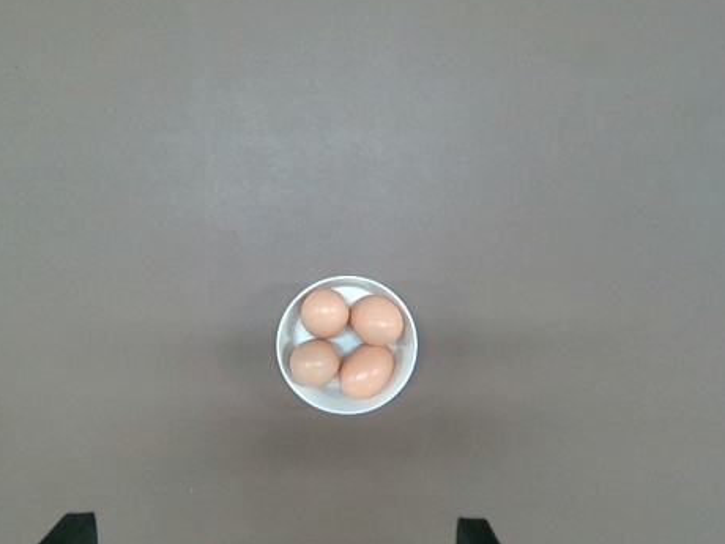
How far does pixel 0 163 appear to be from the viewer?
21.12 inches

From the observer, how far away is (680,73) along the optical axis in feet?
1.850

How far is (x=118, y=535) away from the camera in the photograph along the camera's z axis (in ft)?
1.854

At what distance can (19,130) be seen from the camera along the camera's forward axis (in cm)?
53.5

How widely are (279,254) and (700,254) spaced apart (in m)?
0.384

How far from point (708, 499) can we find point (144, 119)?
639 millimetres

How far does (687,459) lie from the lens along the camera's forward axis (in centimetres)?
59.0

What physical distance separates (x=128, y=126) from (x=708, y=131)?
51.8 cm

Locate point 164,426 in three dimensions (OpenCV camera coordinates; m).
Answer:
(-0.188, 0.147, 0.561)

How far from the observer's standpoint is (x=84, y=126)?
53.9 centimetres

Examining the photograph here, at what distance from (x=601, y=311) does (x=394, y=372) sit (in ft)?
0.666

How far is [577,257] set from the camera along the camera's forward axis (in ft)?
1.872

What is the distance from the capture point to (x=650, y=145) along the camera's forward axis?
0.567 meters

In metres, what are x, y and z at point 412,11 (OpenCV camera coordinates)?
(0.042, -0.226, 0.548)

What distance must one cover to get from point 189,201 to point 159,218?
0.032 metres

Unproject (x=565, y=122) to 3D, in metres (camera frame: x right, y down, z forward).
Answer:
(0.179, -0.132, 0.561)

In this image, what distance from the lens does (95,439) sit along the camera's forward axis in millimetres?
558

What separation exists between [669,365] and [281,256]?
37.5 cm
